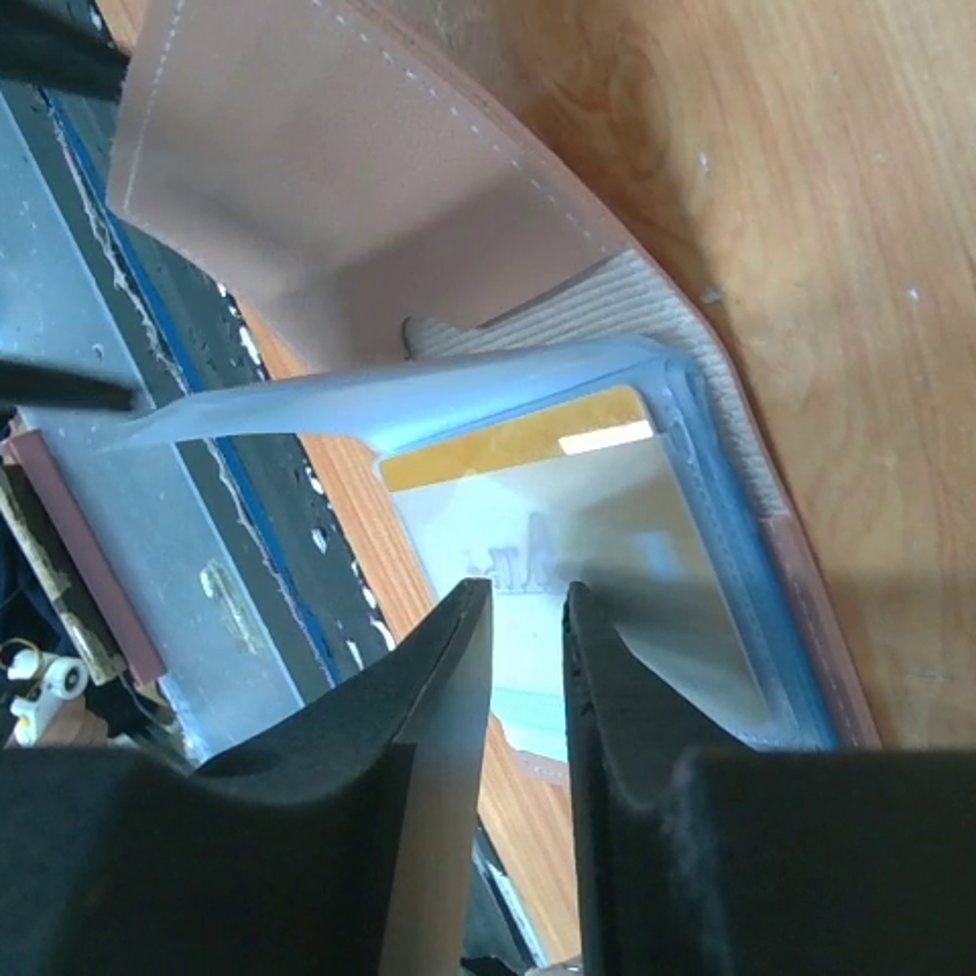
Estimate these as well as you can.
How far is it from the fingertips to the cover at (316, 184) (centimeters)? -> The gap is 7.3 centimeters.
